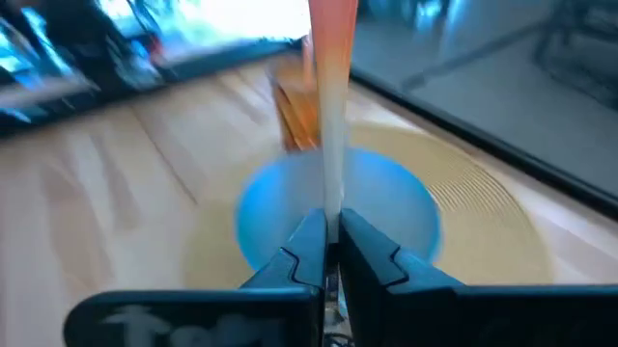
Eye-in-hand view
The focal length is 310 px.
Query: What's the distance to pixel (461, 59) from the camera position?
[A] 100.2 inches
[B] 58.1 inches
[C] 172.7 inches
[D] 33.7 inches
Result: [A]
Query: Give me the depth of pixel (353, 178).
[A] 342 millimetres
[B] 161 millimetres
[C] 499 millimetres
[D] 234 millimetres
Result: [A]
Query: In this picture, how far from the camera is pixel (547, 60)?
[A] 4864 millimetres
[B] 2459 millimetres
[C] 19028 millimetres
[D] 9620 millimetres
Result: [B]
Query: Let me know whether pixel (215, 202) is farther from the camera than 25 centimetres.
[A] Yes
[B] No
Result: [A]
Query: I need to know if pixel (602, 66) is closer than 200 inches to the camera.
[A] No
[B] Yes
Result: [B]
